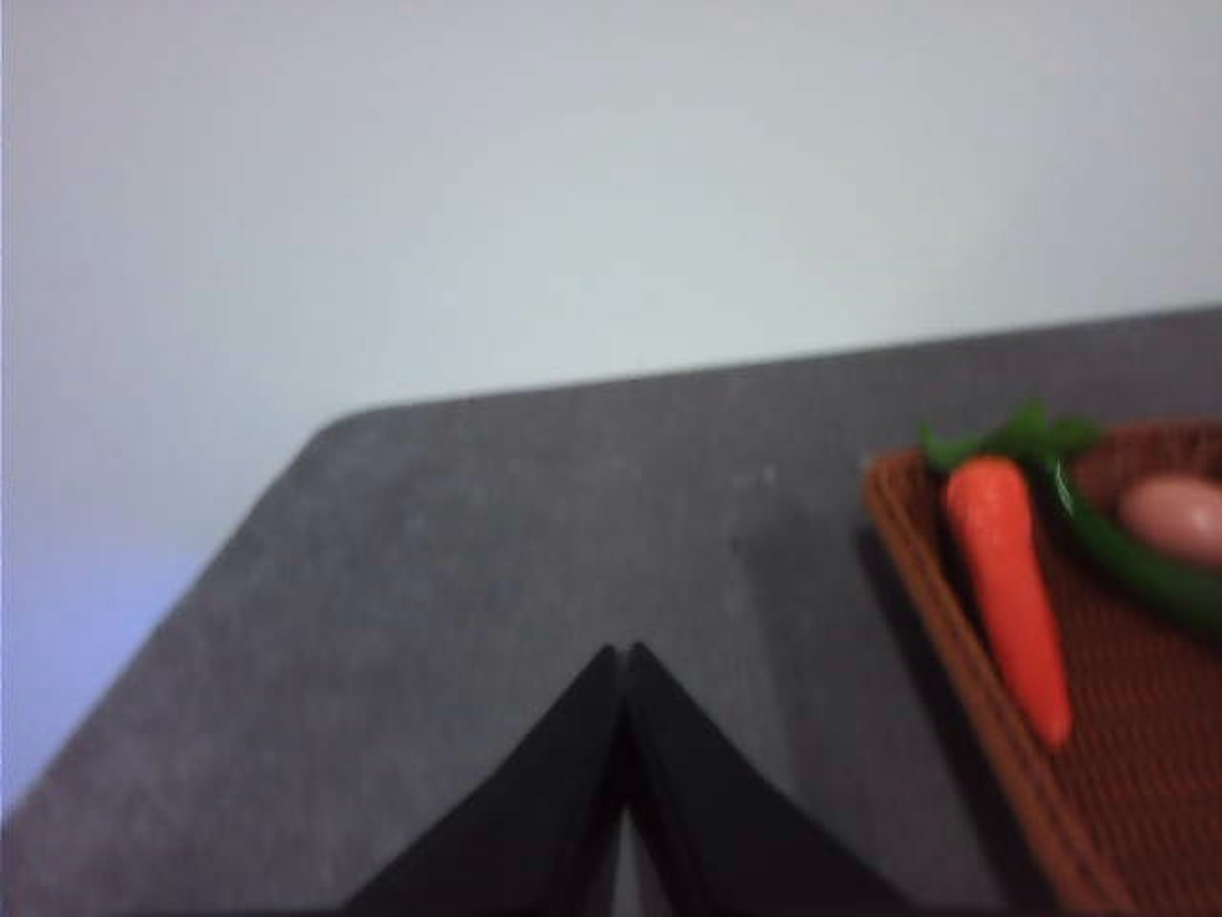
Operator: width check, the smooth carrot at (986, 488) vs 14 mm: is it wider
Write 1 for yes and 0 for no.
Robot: 1
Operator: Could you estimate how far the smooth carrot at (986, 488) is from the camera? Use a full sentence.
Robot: The camera is separated from the smooth carrot at (986, 488) by 397 mm.
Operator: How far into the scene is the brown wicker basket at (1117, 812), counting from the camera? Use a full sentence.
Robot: From the lens, the brown wicker basket at (1117, 812) is about 307 mm away.
